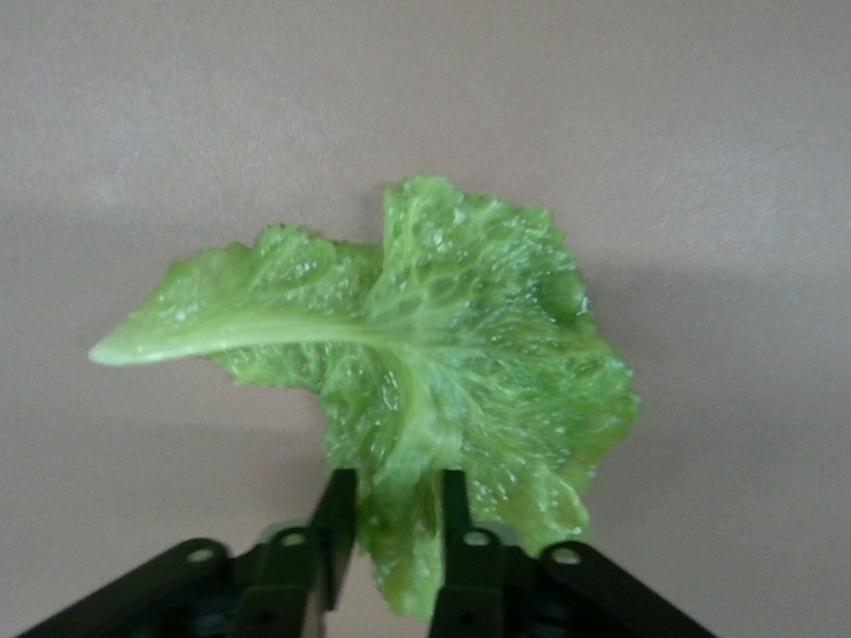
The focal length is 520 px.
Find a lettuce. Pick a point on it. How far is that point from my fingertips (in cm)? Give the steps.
Where the fingertips would meet: pixel (397, 519), depth ≈ 16.4 cm
Lettuce: pixel (447, 346), depth ≈ 15.9 cm
Forward = object depth − fingertip depth = 15.9 − 16.4 = -0.5 cm
Right of the fingertips ≈ 1.6 cm
Down from the fingertips ≈ -5.6 cm
Straight-line distance = √(forward² + right² + down²) = √((-0.5)² + 1.6² + (-5.6)²) = 5.8 cm
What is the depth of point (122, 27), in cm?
15.8
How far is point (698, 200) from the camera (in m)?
0.174
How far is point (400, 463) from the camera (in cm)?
15.4
